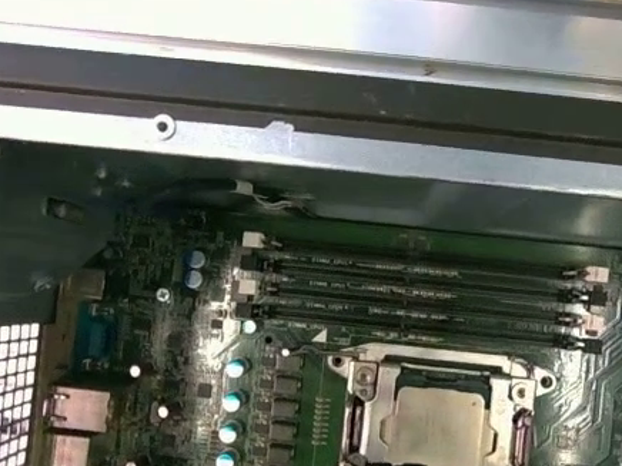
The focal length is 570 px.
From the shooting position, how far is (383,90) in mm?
109

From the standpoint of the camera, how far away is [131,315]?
10.33 inches

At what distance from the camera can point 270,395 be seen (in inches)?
9.93

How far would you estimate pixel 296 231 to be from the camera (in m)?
0.258

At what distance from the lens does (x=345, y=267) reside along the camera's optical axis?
0.254 meters

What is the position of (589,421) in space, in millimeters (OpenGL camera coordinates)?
(125, -84, -239)

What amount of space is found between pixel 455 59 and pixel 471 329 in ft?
0.453

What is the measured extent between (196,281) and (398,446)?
116 millimetres

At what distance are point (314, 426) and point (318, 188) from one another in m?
0.109

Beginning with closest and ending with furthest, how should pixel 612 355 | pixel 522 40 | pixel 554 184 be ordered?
pixel 554 184
pixel 612 355
pixel 522 40

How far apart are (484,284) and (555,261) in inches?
1.32

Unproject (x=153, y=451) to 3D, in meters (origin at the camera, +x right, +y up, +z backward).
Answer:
(-0.071, -0.099, -0.255)

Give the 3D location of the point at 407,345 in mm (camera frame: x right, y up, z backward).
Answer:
(43, -51, -249)

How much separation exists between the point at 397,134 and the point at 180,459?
0.203 metres

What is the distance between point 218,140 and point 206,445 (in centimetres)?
18.3

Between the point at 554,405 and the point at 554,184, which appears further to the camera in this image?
the point at 554,405

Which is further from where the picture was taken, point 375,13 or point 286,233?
point 375,13

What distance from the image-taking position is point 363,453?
241mm

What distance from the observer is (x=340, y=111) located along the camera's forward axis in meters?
0.109

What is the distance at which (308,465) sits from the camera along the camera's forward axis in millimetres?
248

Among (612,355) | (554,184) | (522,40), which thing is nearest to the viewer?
(554,184)

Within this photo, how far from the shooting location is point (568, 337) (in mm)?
238

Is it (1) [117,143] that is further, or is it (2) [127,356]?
(2) [127,356]
